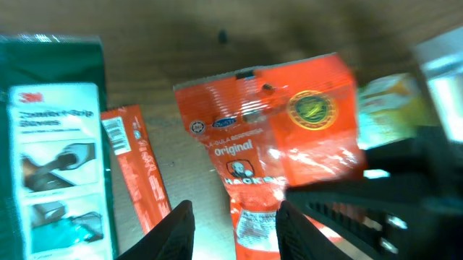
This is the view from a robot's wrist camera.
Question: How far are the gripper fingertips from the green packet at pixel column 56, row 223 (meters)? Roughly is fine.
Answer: 0.17 m.

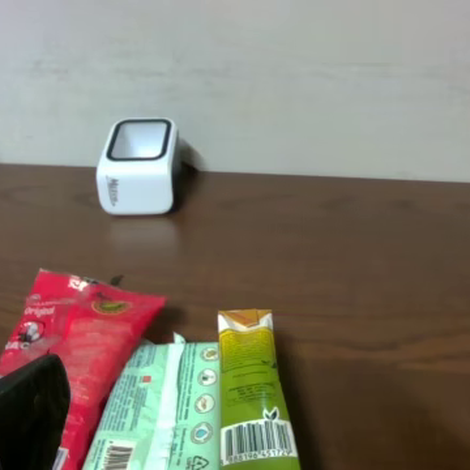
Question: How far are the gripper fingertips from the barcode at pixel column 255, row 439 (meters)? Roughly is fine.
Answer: 0.12 m.

